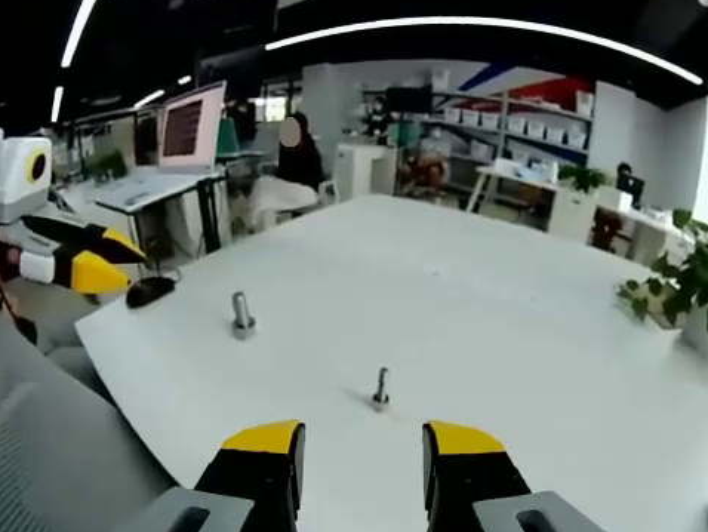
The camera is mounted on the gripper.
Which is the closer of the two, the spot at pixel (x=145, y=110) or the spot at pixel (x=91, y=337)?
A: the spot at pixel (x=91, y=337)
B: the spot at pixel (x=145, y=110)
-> A
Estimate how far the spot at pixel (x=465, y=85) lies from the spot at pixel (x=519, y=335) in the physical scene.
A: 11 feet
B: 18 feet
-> B
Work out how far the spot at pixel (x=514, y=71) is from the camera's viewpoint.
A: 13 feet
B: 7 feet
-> A
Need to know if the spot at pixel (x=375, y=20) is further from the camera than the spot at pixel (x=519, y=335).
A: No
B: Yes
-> B
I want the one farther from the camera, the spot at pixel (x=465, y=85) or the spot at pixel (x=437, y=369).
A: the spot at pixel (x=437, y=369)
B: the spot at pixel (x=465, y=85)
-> B
